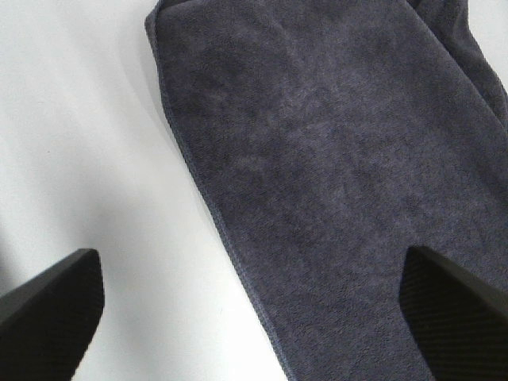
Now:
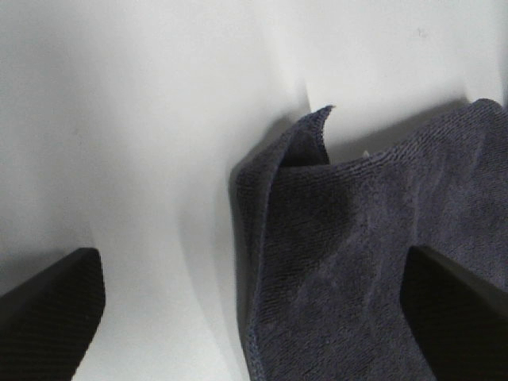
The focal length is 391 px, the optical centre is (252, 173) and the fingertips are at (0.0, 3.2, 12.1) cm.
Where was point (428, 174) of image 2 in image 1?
[279, 2]
